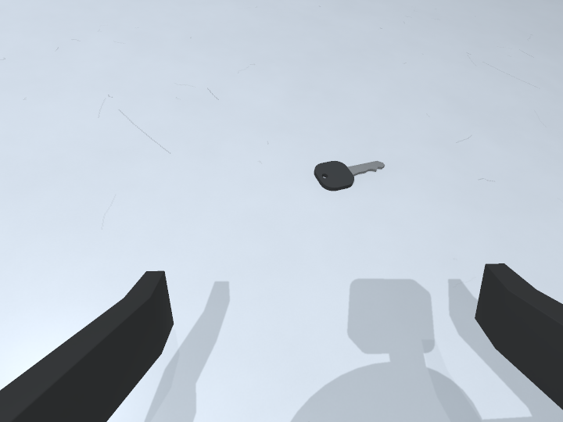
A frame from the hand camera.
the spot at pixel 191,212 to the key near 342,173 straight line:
0.10 m.
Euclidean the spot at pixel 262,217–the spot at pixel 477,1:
0.48 m.
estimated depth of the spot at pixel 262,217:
0.23 m.
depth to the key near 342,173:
0.26 m.
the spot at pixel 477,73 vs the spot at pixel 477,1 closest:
The spot at pixel 477,73.
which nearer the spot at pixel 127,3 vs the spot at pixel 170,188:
The spot at pixel 170,188.
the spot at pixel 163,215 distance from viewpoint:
0.22 m.
